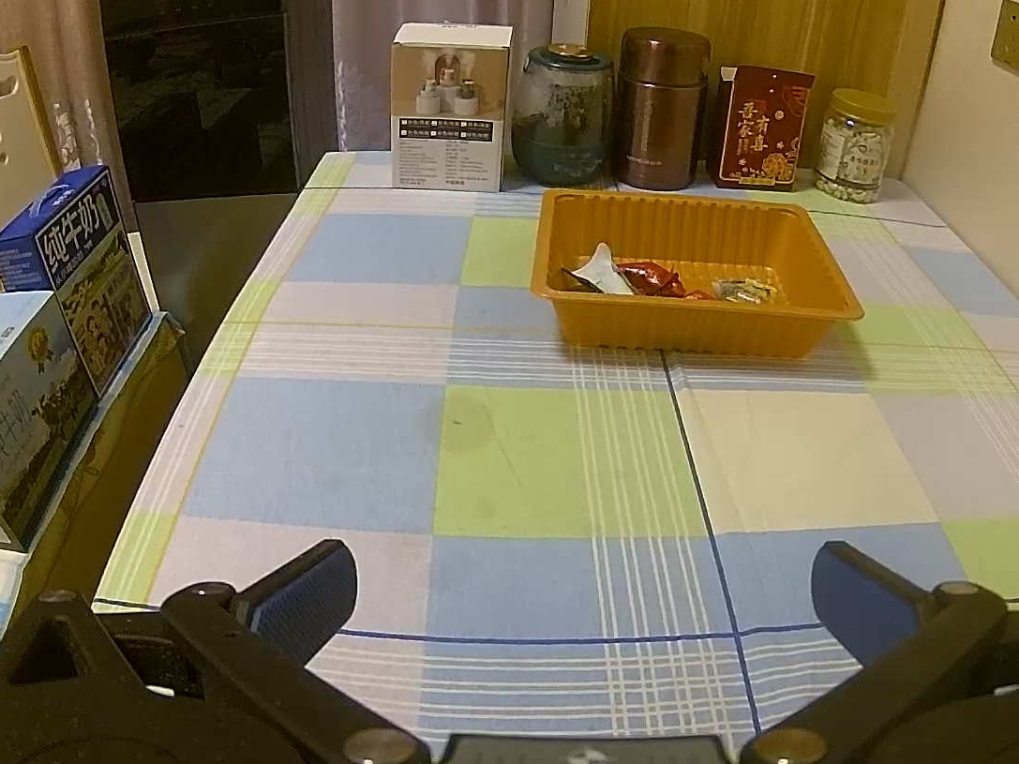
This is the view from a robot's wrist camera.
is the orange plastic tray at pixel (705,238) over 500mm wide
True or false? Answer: False
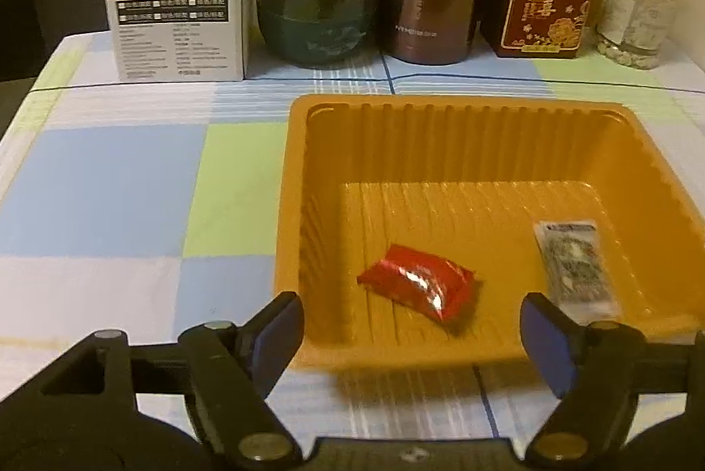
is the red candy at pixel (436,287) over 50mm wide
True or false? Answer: False
